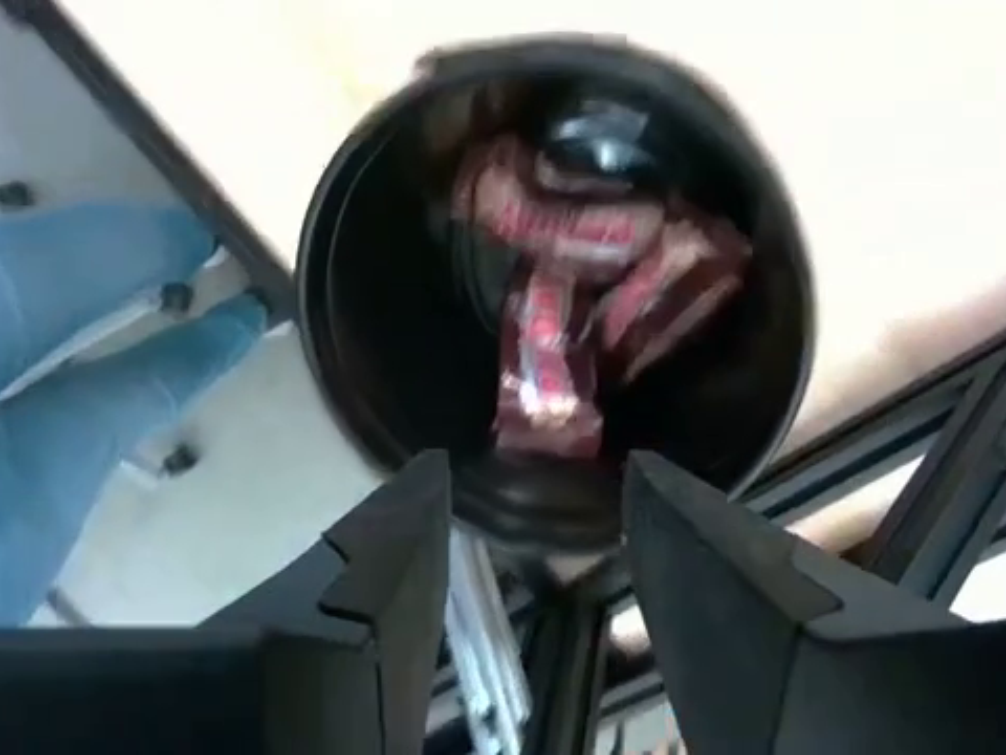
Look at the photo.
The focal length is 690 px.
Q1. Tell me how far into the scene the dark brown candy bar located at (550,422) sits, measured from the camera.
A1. Looks like 247 mm.

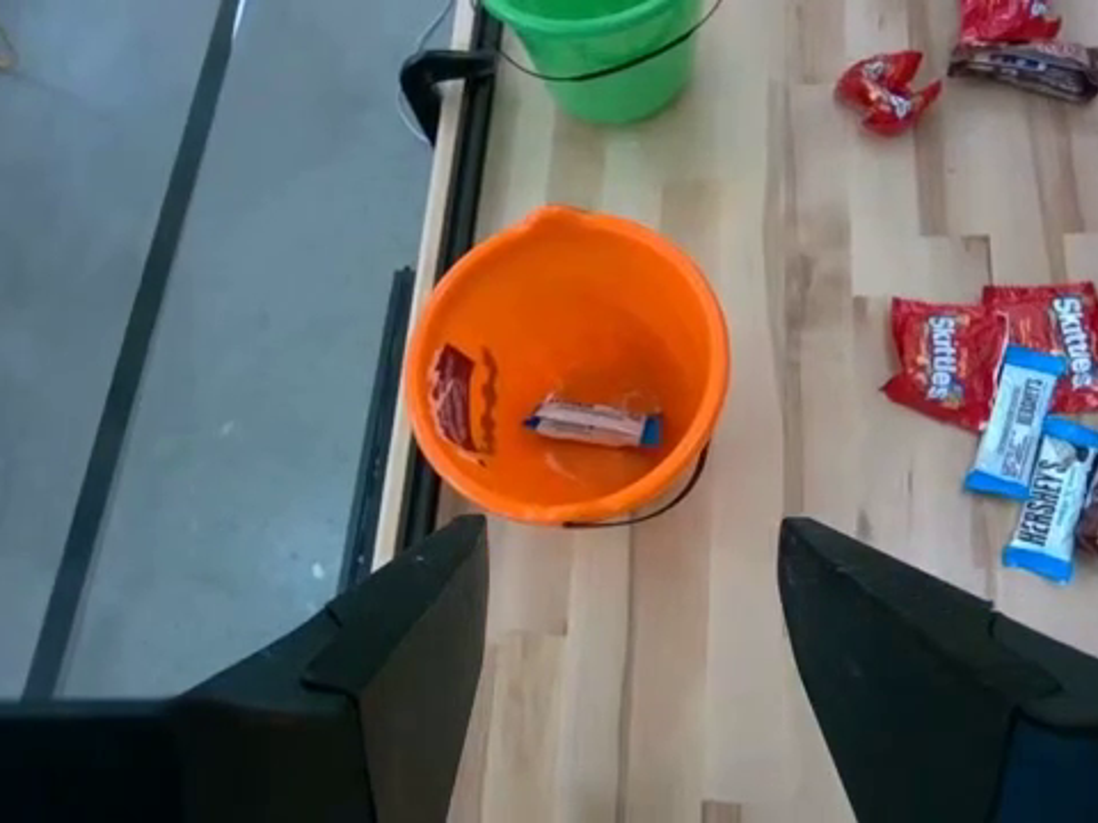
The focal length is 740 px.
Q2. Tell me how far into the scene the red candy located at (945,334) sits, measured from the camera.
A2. Looks like 462 mm.

